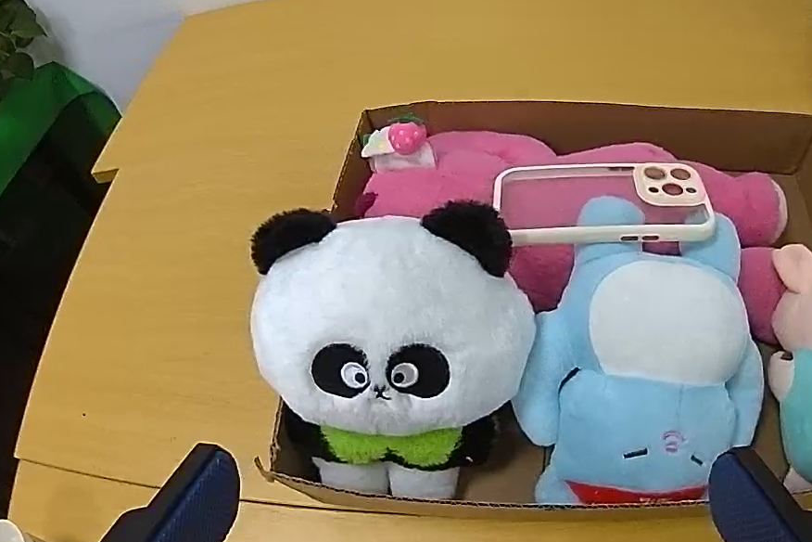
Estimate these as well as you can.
Input: Which of the pink plush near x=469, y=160 or the panda could a straight wire from the camera reach using the shorter length?
Output: the panda
Input: Which side of the shallow cardboard box near x=793, y=147 would you tap to send it toward the middle of the picture, right or left?
Output: right
Input: If the camera pans right, will the shallow cardboard box near x=793, y=147 drift toward the middle of the frame?
Output: yes
Input: A gripper starting at the camera moves straight at a fixed speed. Which of the pink plush or the panda takes more time to reach?
Output: the pink plush
